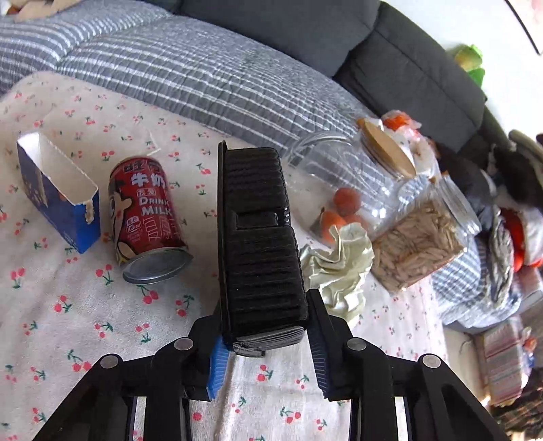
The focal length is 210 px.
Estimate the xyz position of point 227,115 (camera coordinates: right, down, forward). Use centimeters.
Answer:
(-6.1, -15.5, 31.5)

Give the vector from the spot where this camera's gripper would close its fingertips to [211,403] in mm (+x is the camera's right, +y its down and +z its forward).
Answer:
(-42, 82, 5)

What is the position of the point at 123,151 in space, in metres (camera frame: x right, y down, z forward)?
(-0.157, -0.081, 0.220)

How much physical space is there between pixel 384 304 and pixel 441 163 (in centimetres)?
66.6

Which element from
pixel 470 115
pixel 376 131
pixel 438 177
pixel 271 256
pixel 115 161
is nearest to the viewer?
pixel 271 256

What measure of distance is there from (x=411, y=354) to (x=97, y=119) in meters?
0.487

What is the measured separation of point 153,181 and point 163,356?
13.1 centimetres

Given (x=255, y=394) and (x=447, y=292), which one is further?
(x=447, y=292)

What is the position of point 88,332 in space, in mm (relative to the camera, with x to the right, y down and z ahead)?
(-123, 70, 123)

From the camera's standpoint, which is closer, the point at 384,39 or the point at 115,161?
the point at 115,161

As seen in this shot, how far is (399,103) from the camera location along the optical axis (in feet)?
2.329

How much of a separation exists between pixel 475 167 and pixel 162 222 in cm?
96.2

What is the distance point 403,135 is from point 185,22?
27.10 inches

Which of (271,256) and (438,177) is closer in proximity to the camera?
(271,256)

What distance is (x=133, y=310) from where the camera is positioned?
0.492 ft

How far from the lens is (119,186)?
0.491ft

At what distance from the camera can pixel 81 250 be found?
14.6 centimetres

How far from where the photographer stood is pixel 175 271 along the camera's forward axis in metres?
0.177

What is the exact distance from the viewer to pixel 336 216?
0.274m

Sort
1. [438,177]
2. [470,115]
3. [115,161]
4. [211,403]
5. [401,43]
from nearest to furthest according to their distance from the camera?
[211,403] < [115,161] < [438,177] < [401,43] < [470,115]

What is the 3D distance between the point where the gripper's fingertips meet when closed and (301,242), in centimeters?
14.5

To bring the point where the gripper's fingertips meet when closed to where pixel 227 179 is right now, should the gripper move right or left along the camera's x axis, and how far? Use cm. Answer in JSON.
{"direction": "left", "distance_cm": 2.3}

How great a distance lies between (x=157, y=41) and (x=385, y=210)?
17.52 inches

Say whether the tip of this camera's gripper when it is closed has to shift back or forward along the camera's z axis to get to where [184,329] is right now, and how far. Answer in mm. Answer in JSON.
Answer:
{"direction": "forward", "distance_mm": 32}

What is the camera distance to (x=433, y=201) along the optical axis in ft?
0.812

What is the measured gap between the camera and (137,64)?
271 millimetres

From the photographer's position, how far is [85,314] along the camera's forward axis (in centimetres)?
12.8
